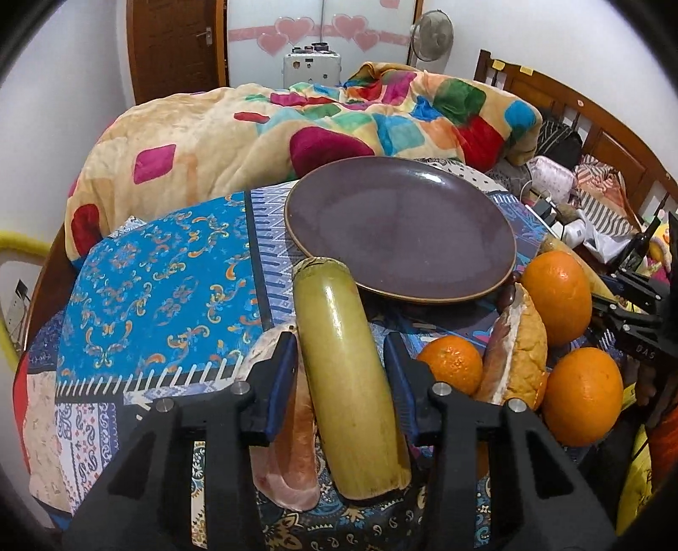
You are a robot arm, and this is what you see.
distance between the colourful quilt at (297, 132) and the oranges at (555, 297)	41.2cm
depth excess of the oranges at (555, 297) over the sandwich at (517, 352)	2.8cm
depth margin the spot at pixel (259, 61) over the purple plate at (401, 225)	111.7cm
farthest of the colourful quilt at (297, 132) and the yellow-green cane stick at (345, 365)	the colourful quilt
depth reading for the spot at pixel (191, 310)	15.5cm
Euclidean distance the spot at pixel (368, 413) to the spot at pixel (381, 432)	0.9cm
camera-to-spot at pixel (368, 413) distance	8.7cm
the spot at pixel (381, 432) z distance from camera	8.3cm
